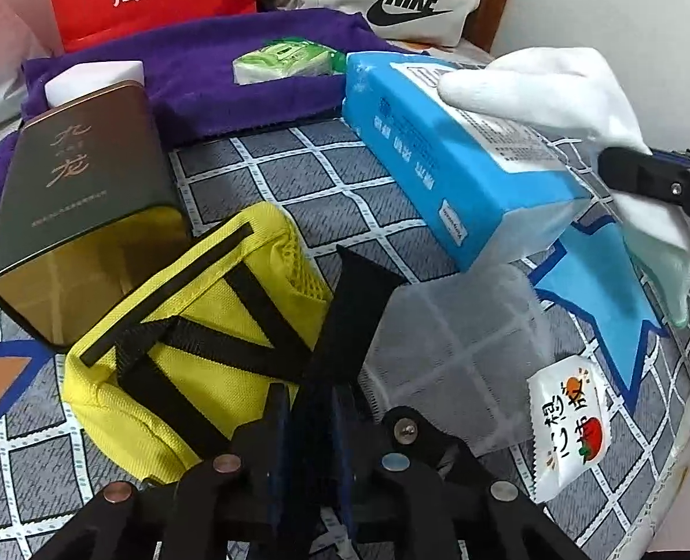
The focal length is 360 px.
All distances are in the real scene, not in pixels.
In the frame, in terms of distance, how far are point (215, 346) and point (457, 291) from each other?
11.9 centimetres

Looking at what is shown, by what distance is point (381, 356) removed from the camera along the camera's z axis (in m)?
0.15

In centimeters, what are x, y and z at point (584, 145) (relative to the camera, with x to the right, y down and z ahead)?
(29.3, -16.6, 33.8)

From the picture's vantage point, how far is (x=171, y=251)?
118 millimetres

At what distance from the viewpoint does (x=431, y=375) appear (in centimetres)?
14.7

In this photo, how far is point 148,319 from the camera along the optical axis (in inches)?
3.93

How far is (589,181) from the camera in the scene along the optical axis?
0.29 m

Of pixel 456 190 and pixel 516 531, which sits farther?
pixel 456 190

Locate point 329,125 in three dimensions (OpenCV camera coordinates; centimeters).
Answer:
(-1.0, -11.2, 24.2)

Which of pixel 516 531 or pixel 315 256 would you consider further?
pixel 315 256

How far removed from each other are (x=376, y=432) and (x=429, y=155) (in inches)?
5.54

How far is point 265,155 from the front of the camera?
0.688 feet

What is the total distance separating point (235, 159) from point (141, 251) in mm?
115

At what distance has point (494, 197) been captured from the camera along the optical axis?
14.4 cm

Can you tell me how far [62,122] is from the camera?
11.9cm

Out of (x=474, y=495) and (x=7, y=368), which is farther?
(x=7, y=368)

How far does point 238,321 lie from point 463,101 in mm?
115

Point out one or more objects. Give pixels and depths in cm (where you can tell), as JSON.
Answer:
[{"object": "translucent mesh bag", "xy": [459, 348]}, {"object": "small snack packet", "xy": [569, 423], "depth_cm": 12.8}, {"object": "dark tin", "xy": [82, 204], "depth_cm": 9.3}, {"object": "yellow pouch", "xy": [198, 342], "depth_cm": 10.9}, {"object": "black strap", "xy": [355, 308], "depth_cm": 13.3}]
